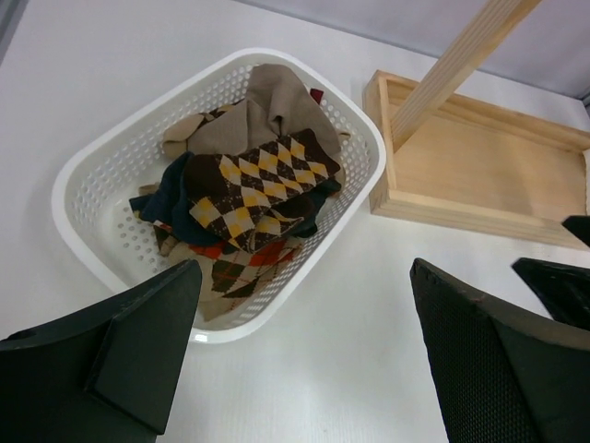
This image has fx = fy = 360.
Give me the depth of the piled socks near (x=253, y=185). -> About 0.360 metres
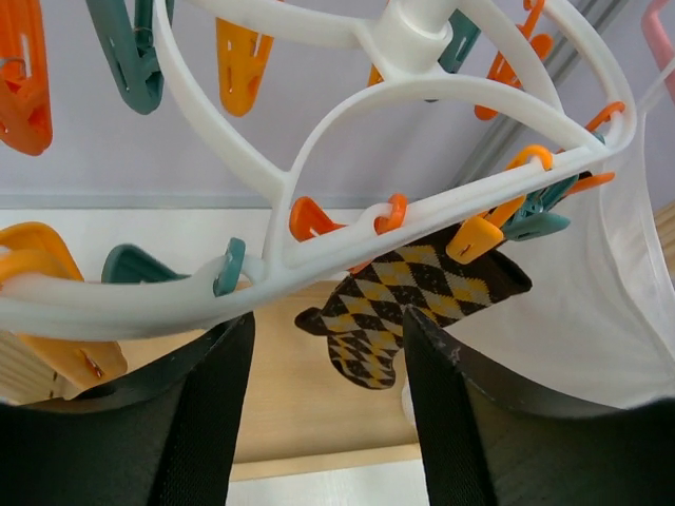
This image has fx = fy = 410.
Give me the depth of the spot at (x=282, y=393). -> About 0.537 metres
